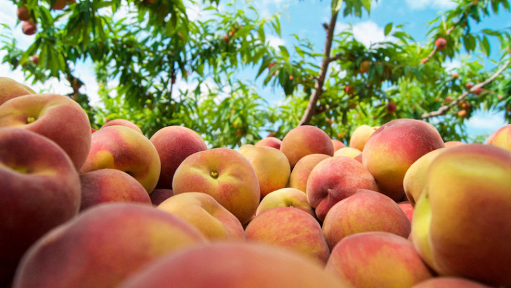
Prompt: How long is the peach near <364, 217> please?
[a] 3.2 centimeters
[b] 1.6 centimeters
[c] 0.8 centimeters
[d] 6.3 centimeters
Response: [d] 6.3 centimeters

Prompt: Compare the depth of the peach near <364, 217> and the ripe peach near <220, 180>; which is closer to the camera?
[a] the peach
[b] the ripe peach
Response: [a] the peach

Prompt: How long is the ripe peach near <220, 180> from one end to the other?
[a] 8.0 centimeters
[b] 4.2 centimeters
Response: [a] 8.0 centimeters

